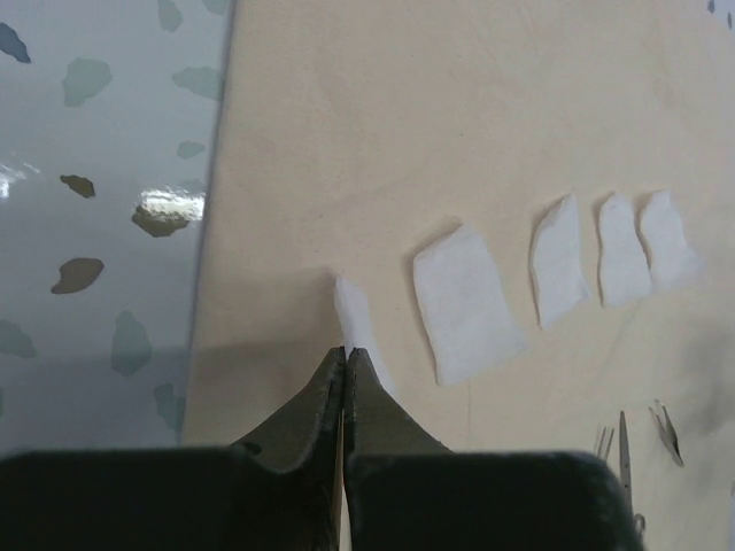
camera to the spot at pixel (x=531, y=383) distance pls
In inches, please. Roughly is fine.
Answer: ~10in.
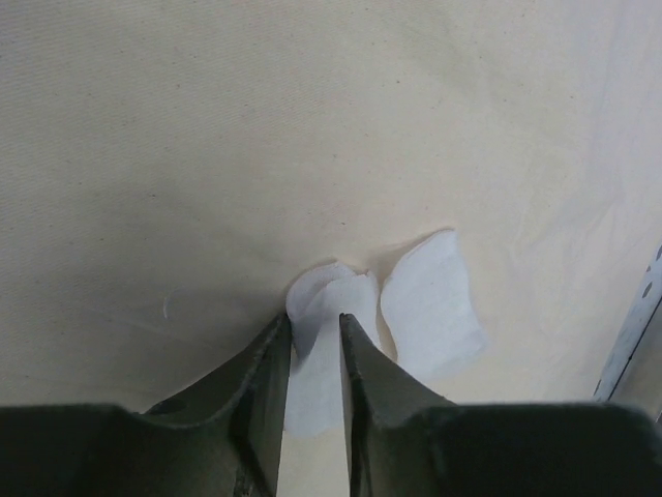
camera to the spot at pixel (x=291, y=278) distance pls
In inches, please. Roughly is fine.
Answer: ~6in.
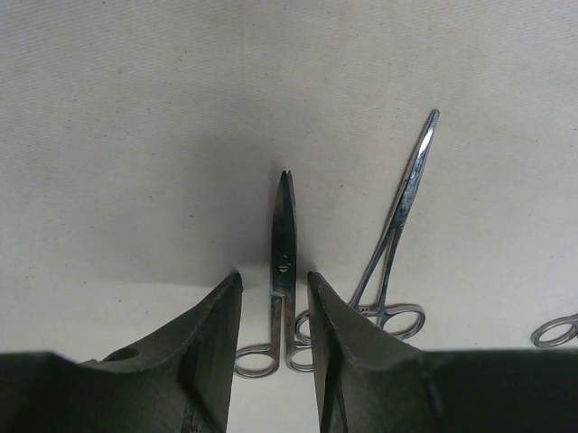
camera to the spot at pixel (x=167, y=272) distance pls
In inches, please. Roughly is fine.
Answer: ~5in.
